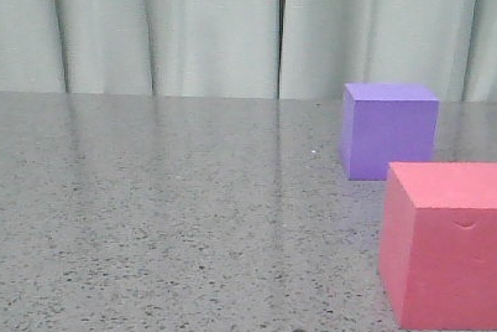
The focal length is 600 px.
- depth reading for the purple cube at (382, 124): 43.5 cm
